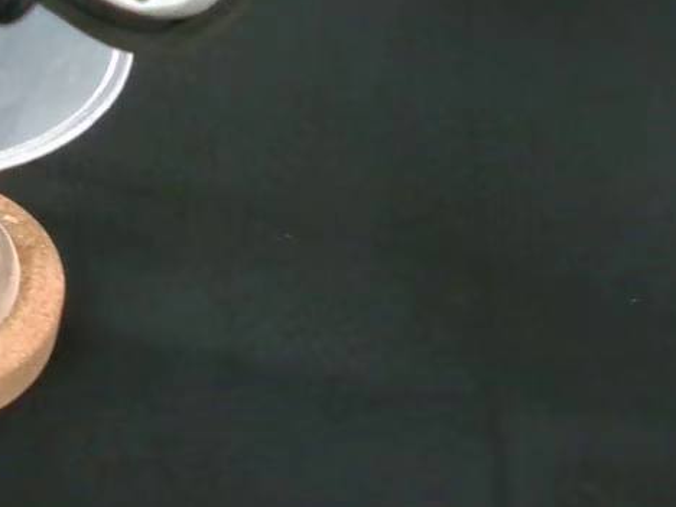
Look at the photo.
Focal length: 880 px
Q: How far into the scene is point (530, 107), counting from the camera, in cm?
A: 48.4 centimetres
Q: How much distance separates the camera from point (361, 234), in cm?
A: 39.9 centimetres
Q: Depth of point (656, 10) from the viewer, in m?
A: 0.576 metres
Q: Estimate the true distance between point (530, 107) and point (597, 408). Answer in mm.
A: 174 millimetres
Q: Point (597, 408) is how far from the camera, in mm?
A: 400 millimetres
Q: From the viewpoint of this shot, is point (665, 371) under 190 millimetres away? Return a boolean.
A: false
